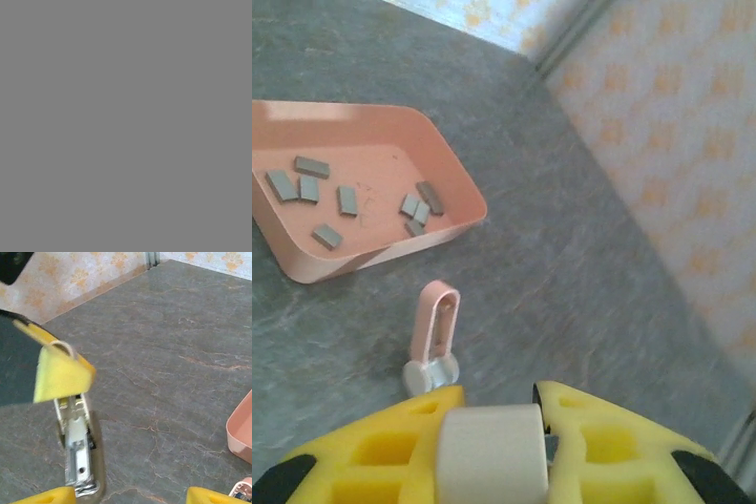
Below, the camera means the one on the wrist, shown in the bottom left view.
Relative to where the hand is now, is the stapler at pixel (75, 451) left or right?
That's left.

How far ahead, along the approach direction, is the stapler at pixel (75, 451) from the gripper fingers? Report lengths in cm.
Looks like 7.7 centimeters.

